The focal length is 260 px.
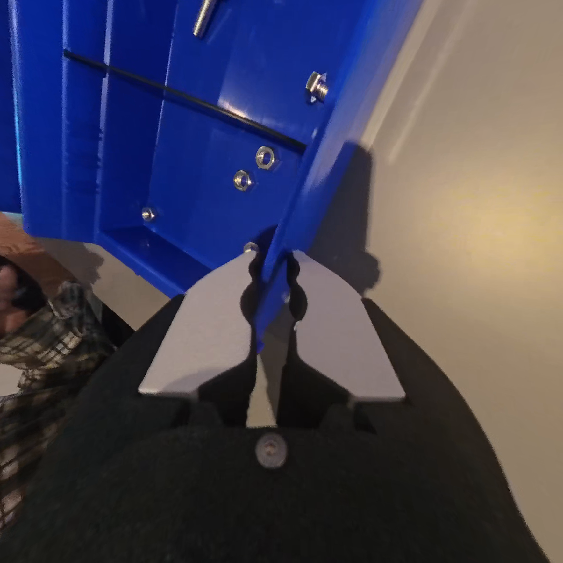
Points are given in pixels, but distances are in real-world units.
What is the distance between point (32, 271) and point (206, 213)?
600 mm

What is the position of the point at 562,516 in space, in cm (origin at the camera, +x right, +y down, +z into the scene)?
(18.5, 15.5, 18.3)

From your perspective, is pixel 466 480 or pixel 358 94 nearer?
pixel 466 480

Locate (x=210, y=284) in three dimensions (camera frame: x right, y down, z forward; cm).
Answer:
(-2.8, 0.1, 10.0)

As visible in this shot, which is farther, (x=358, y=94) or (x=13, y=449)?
(x=13, y=449)

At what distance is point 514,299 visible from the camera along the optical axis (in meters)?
0.162

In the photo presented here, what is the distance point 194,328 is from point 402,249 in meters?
0.155

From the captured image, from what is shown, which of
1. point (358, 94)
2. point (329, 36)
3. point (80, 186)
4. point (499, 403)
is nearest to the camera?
point (358, 94)

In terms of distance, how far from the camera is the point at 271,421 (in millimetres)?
279

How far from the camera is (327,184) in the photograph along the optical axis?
14.0 centimetres

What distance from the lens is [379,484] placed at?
0.047 m

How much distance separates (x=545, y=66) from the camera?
0.427ft

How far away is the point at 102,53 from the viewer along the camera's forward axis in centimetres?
17.7

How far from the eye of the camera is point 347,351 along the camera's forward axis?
75 millimetres

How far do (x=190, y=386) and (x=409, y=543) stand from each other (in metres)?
0.050

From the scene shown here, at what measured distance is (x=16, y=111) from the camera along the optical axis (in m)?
0.162

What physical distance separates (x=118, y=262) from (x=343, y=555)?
0.367 meters

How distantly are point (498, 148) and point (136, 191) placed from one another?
285 millimetres

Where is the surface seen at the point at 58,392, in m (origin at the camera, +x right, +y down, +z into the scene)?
(-0.340, 0.168, 0.386)

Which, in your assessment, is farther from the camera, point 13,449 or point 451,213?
point 13,449

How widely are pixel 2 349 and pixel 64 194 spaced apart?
0.219 meters

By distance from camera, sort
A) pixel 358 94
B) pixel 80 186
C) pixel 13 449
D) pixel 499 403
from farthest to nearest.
pixel 13 449 → pixel 80 186 → pixel 499 403 → pixel 358 94

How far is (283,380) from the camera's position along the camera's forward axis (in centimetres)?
25.5
